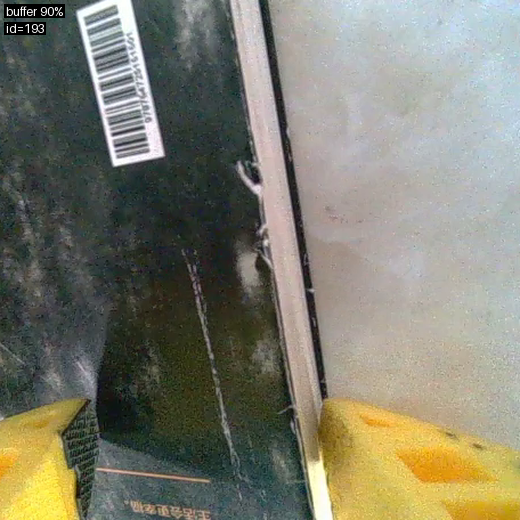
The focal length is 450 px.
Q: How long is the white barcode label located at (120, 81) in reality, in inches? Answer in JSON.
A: {"estimate_in": 1.2}
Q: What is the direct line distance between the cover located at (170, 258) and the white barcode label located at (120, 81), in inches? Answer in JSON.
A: {"estimate_in": 1.4}
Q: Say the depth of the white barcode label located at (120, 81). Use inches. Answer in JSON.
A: {"estimate_in": 3.4}
